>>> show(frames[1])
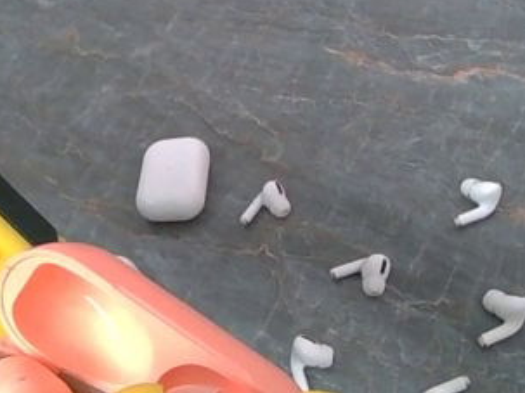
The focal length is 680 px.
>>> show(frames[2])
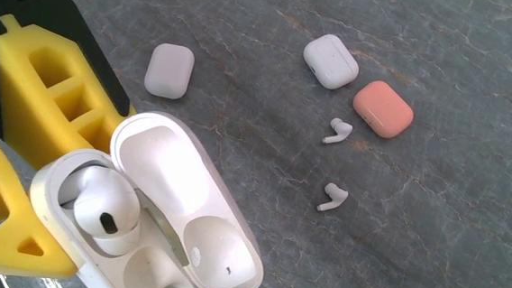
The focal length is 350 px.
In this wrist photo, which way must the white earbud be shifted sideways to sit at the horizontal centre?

Left

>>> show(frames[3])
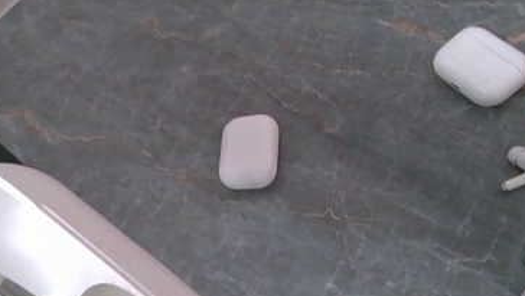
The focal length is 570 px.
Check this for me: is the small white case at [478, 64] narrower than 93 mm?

Yes

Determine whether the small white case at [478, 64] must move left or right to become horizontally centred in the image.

Left

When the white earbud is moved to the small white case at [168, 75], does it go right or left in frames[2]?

Left

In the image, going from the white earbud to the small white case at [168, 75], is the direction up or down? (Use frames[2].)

Up

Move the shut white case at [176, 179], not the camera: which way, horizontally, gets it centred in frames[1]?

Right

